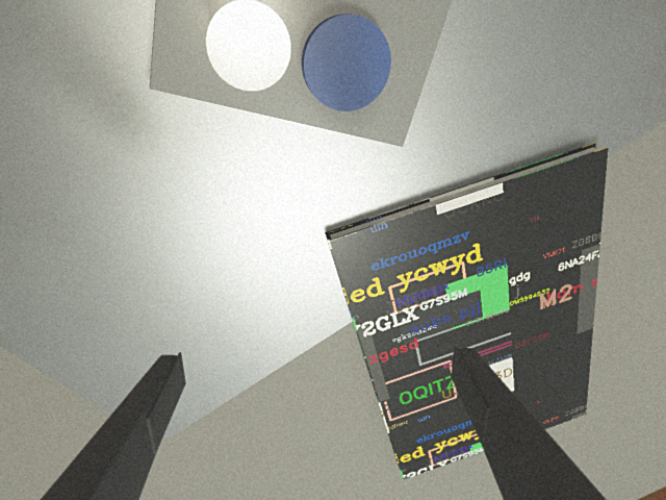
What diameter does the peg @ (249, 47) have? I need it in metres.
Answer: 0.022m
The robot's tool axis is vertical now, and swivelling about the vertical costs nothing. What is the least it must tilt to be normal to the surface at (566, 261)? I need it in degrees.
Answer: 0 deg
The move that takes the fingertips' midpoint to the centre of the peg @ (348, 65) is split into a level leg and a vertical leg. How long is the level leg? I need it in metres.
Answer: 0.078m
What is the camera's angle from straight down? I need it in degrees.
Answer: 31 deg
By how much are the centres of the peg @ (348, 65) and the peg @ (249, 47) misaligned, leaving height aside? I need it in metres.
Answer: 0.042m
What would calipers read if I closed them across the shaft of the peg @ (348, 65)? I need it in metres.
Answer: 0.037m
